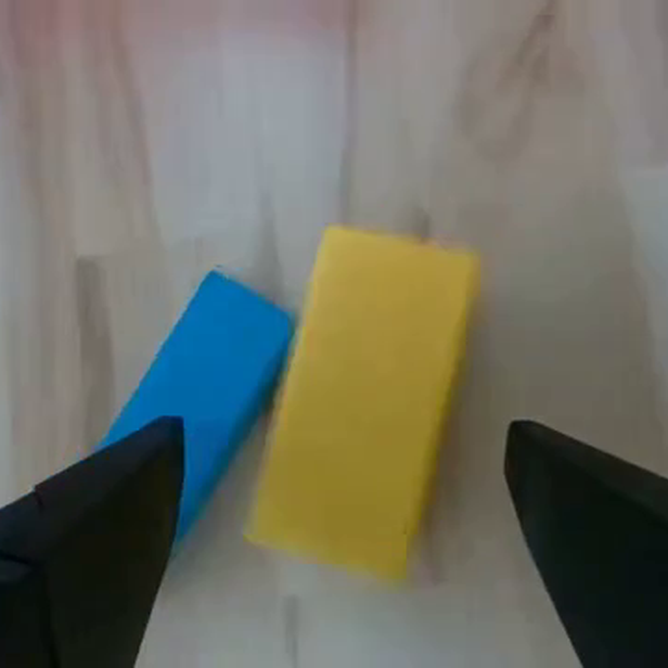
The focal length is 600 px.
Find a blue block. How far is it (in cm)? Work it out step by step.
Position in the image: (199, 388)
Opposite edges: (148, 373), (245, 434)
Size in the image = √((245 - 148)² + (434 - 373)²) = 115 px
True size ≈ 2.5 cm
Depth = focal length × true size / size in the image = 600 × 2.5 / 115 = 13.0 cm
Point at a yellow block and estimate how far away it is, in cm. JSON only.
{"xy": [364, 401], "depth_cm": 11.0}
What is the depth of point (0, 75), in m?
0.161
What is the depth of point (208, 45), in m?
0.153
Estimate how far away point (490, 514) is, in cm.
13.2
